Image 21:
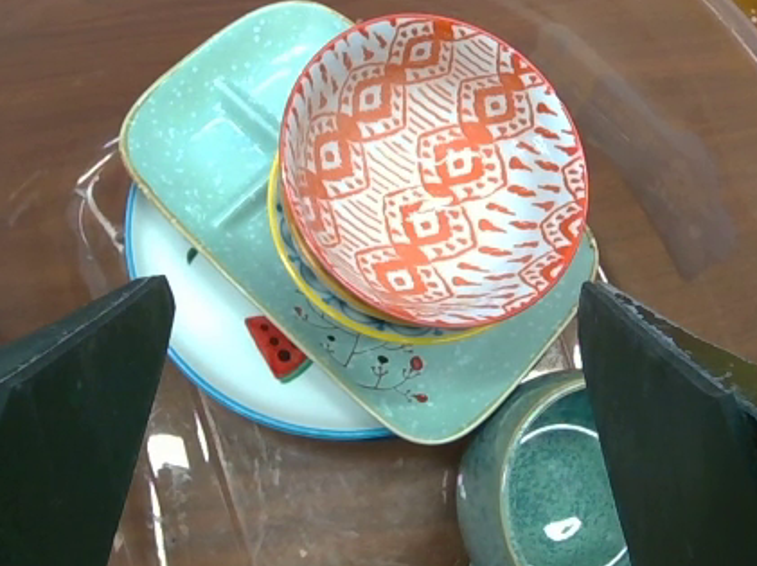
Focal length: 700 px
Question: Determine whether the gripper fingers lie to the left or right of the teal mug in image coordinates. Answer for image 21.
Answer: left

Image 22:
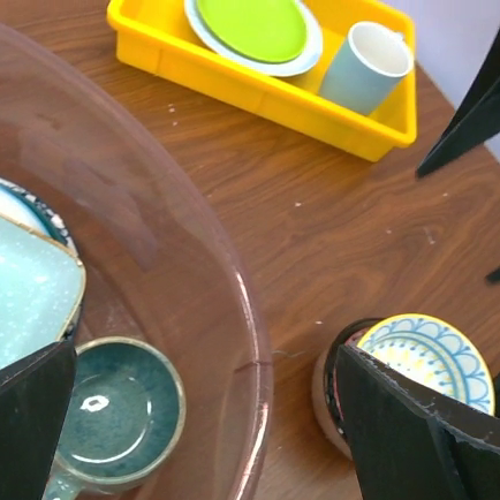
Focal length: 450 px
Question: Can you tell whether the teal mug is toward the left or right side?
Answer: left

